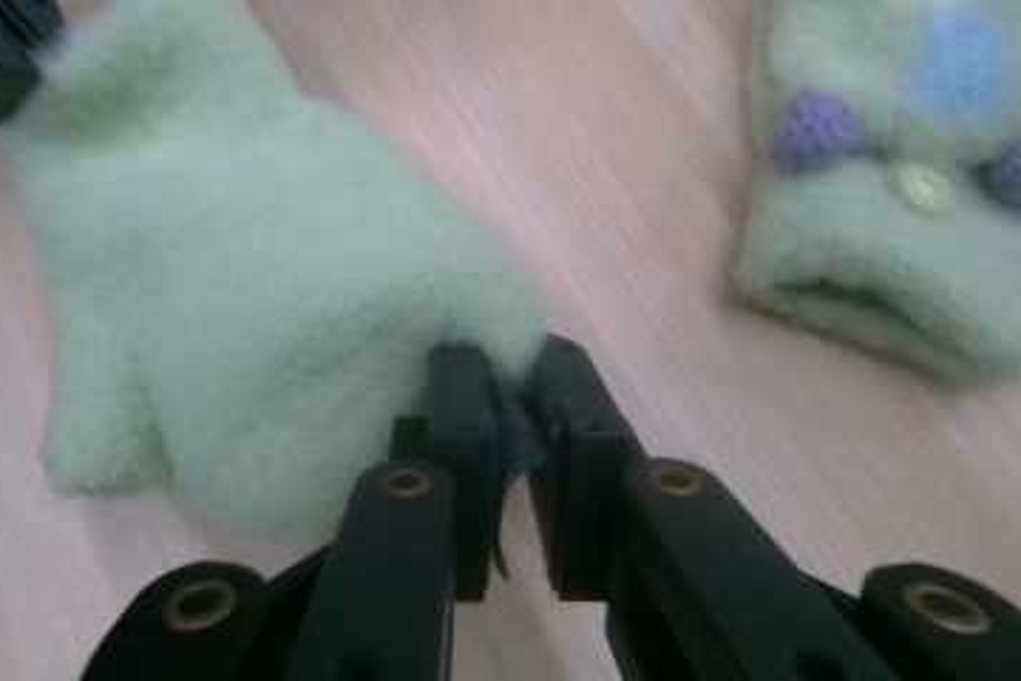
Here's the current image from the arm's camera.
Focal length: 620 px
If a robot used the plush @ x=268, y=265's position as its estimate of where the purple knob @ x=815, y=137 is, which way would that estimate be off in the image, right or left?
left
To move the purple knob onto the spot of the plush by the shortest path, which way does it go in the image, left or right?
left
